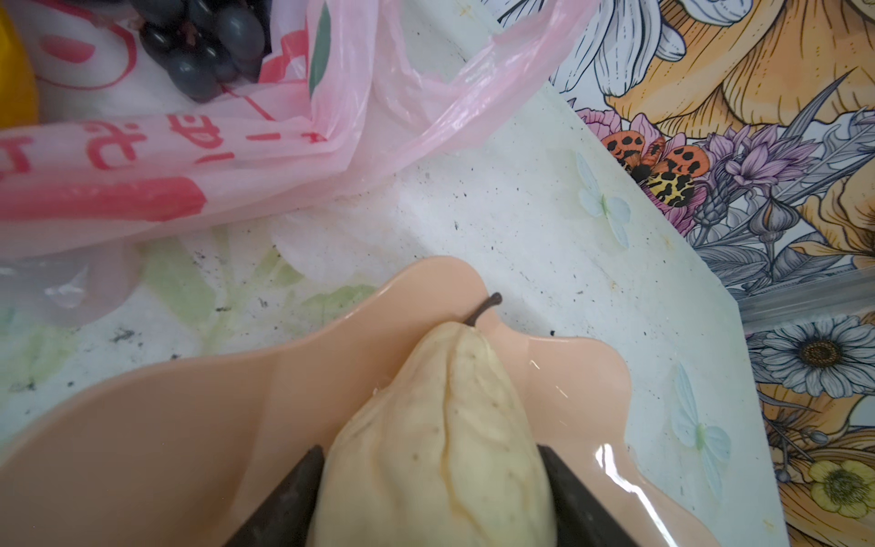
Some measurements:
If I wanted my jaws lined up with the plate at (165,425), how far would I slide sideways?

2.2 in left

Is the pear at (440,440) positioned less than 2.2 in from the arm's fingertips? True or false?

true

